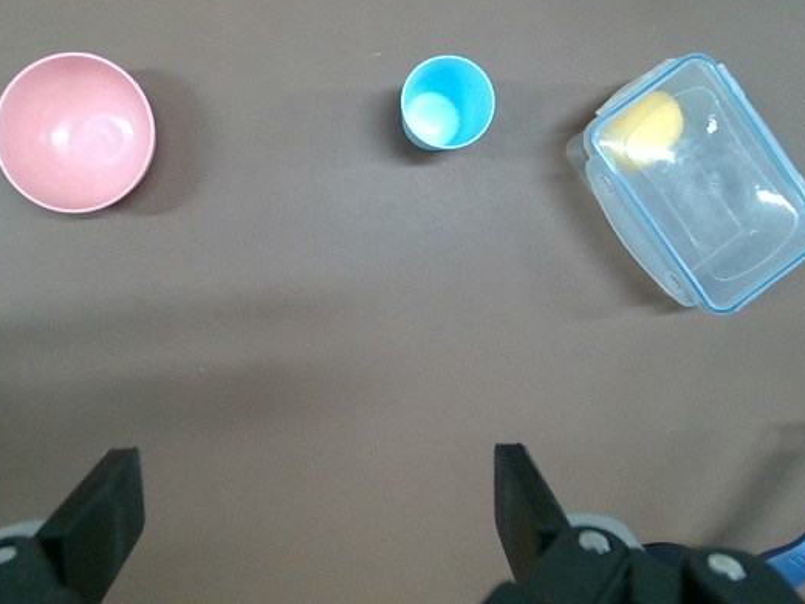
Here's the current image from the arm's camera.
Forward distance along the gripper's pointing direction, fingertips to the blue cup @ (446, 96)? 41.2 centimeters
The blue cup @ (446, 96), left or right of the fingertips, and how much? Right 9.6 centimeters
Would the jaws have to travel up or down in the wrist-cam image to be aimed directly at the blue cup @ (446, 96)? Up
